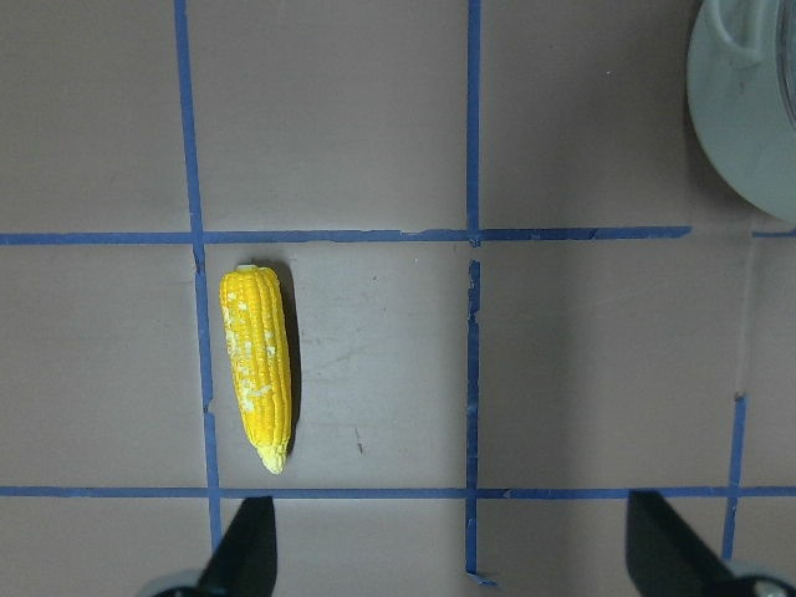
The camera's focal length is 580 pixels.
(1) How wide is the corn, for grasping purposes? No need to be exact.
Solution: 5 cm
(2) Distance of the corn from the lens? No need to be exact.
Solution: 46 cm
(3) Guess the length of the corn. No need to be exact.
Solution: 18 cm
